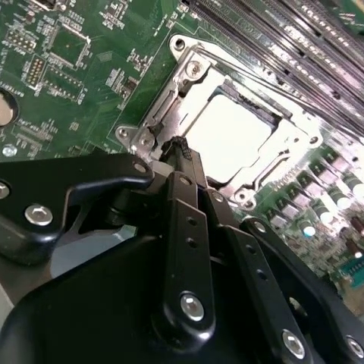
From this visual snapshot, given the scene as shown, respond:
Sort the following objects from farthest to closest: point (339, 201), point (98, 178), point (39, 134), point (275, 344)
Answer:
point (339, 201)
point (39, 134)
point (98, 178)
point (275, 344)

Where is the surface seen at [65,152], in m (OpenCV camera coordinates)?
(-0.070, -0.017, 0.175)

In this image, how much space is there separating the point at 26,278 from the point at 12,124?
126mm

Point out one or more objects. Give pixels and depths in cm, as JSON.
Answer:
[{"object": "cpu", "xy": [227, 136], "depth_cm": 16.6}]

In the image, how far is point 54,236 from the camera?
2.74 inches

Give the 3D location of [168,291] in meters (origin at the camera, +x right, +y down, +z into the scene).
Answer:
(-0.003, 0.024, 0.065)

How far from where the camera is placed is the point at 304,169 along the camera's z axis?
0.190 metres

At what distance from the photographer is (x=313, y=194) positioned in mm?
193

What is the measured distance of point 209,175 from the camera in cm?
18.0

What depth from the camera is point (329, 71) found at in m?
0.155

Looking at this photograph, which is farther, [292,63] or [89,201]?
[292,63]

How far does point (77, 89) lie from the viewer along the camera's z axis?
0.155 m

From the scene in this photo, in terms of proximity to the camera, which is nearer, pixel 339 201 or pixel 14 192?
pixel 14 192

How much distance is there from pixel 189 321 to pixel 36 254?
0.039 m

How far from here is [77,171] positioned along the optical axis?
3.67 inches

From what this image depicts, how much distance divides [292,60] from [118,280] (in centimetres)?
13.5

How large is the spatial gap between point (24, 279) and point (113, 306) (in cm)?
2.2

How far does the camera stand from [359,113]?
0.170 meters
